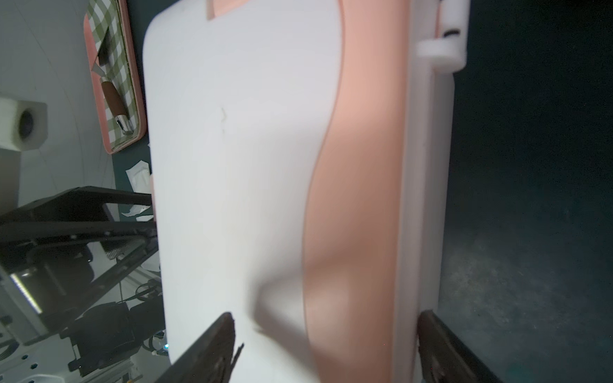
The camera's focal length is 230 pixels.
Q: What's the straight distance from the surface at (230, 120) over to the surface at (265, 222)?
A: 1.6 inches.
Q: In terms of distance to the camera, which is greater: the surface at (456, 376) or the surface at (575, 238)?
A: The surface at (575, 238).
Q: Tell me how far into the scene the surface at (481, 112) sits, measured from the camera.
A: 6.9 inches.
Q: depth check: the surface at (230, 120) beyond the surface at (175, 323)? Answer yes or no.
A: No.
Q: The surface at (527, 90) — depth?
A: 6.2 inches.
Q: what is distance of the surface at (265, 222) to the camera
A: 3.8 inches.
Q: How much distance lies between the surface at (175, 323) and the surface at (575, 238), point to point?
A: 10.5 inches.
